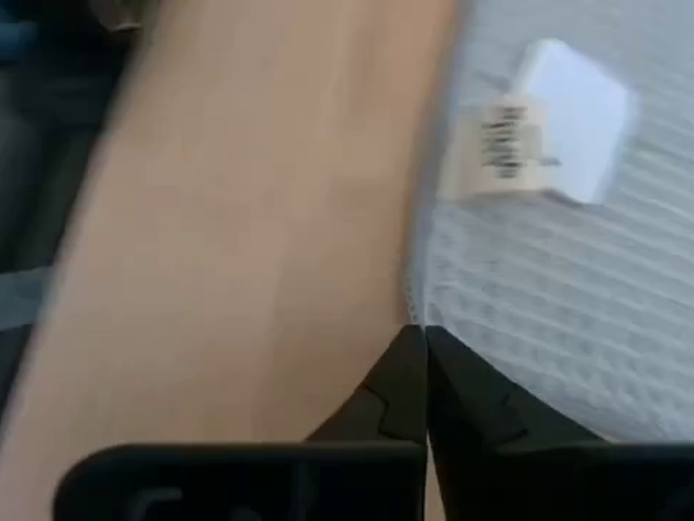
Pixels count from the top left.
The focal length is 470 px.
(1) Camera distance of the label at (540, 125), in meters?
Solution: 0.133 m.
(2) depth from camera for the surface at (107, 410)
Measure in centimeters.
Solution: 10.8 cm.
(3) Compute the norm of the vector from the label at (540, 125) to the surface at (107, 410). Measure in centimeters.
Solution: 13.4 cm.
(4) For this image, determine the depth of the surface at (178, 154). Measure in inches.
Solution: 4.8 in.
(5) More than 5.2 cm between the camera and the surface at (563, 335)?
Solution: Yes.
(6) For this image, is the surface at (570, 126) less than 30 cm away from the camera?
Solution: Yes.
